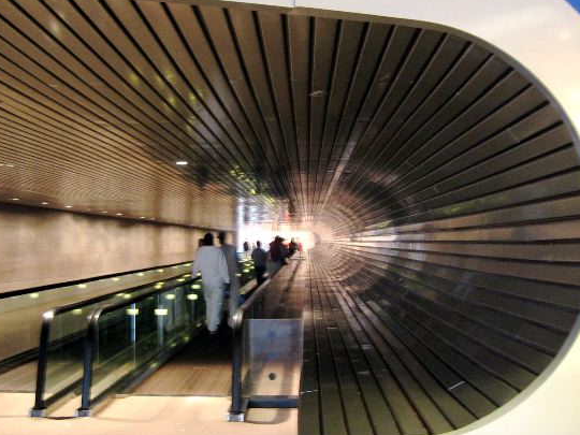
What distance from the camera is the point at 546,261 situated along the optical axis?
4258 millimetres

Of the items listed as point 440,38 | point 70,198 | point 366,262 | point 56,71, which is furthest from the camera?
point 366,262

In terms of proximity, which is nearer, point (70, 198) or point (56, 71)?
point (56, 71)

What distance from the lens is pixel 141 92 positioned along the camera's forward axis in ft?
17.9

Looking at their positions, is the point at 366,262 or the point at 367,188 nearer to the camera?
the point at 367,188

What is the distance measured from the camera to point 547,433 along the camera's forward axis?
323cm

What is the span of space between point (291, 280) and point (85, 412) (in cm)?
1177

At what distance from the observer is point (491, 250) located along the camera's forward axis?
5.60 meters

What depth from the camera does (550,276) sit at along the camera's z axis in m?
4.14

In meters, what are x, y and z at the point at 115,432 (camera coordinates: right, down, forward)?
(-1.48, 1.82, 4.84)

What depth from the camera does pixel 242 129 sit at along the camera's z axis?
7.26 m

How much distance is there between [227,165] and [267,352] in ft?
14.3

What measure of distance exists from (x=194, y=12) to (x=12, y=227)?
1503cm

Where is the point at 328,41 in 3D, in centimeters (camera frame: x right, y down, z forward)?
(28, -128, 423)

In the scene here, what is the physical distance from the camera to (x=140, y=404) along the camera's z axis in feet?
19.0

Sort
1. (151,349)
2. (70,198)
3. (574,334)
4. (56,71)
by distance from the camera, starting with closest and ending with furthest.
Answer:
(574,334)
(56,71)
(151,349)
(70,198)

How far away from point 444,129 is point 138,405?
4.20 meters

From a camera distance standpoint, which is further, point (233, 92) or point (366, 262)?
point (366, 262)

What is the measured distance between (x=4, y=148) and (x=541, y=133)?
7.04 metres

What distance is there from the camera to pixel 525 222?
475 cm

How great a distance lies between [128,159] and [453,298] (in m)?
5.48

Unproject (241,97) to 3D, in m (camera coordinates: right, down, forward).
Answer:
(-0.49, -1.20, 5.76)

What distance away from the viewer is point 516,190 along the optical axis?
487 cm
